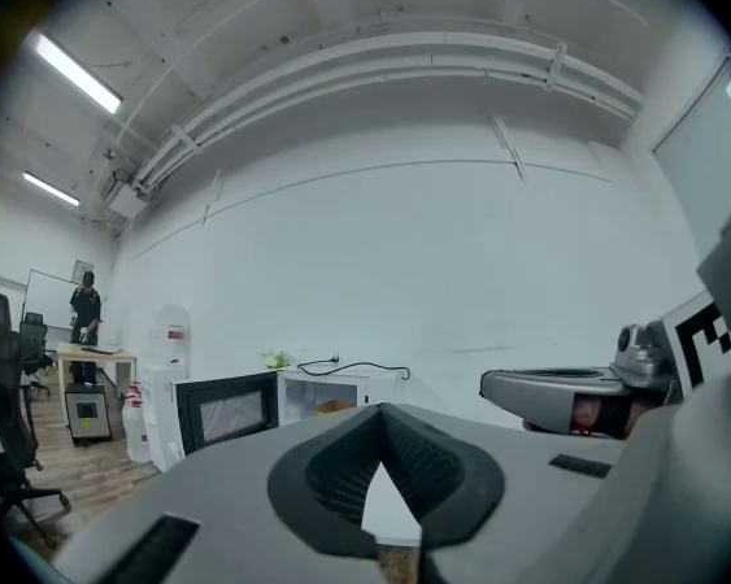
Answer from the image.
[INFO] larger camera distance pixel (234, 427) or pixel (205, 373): pixel (205, 373)
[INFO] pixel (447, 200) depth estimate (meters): 1.000
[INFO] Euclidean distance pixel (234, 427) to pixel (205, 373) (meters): 1.063
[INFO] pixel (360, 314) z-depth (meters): 0.968
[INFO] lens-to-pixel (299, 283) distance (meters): 1.109
